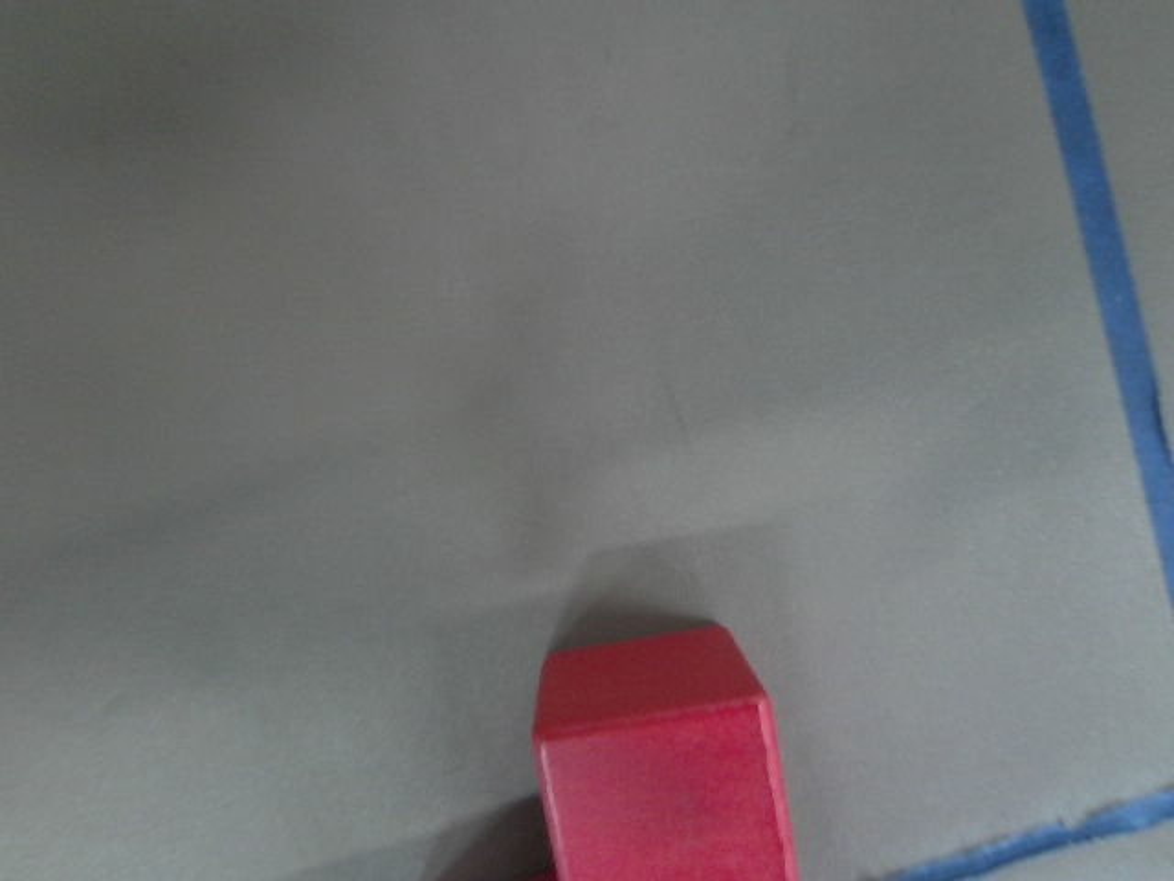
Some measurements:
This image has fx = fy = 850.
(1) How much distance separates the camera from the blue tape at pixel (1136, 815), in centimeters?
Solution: 23.2 centimetres.
